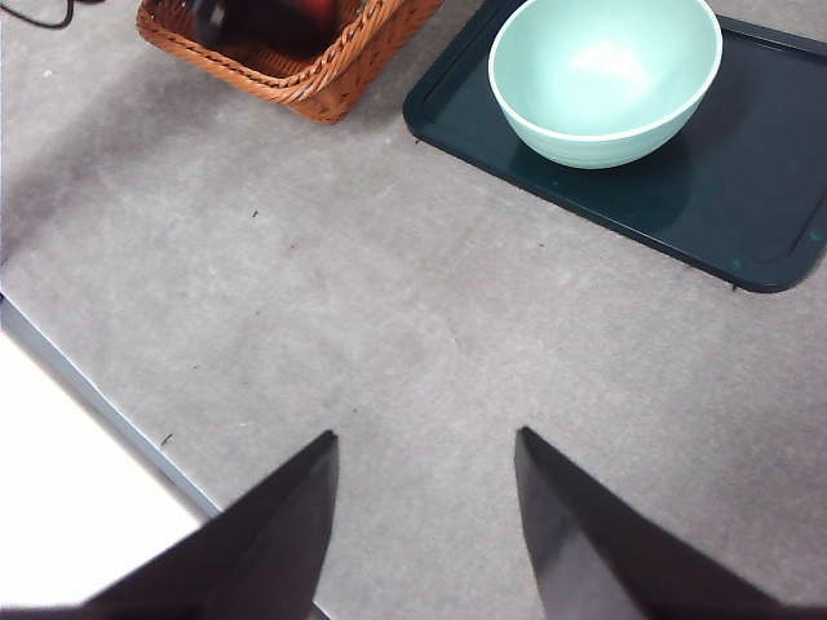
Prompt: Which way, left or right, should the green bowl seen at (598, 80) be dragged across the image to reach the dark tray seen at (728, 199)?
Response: Right.

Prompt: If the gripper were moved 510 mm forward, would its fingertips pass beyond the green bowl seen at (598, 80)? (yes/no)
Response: Yes.

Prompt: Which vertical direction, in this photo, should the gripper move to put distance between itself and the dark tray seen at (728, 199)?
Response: Down.

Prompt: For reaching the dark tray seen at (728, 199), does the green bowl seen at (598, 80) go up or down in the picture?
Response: Down.

